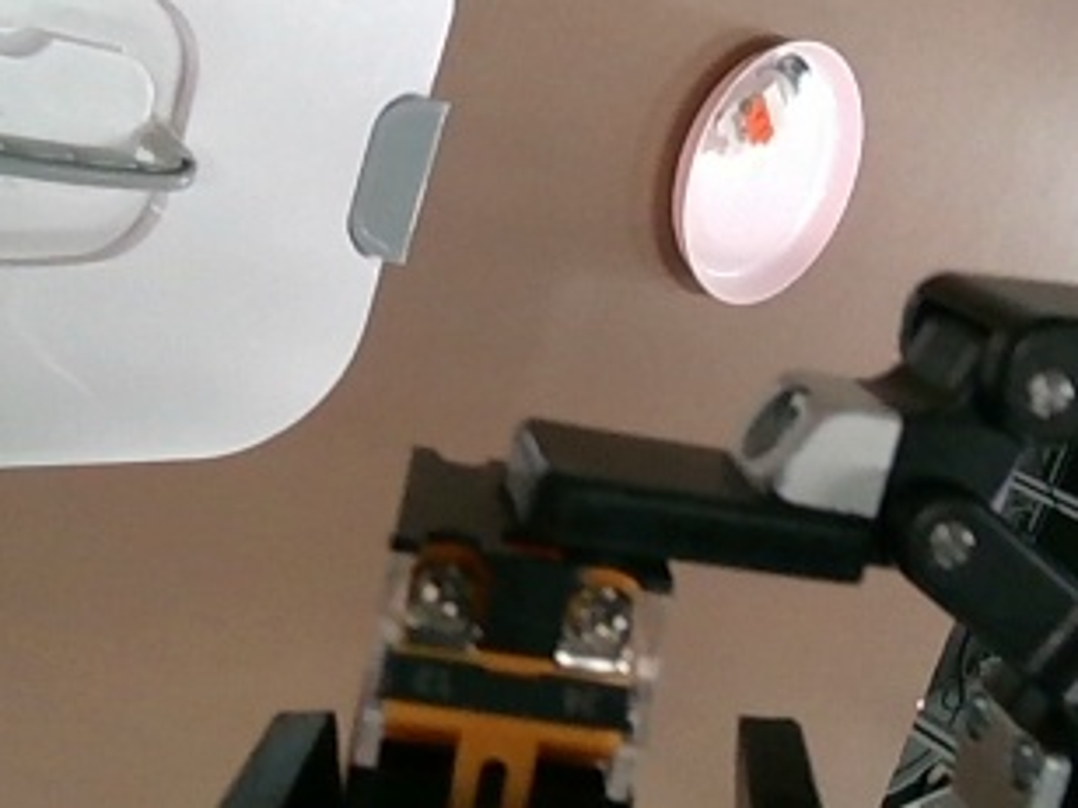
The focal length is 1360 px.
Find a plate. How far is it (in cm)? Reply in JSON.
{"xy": [768, 159], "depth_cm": 90.9}
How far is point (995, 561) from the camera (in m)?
0.171
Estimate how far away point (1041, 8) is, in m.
1.111
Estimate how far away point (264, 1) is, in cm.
44.6
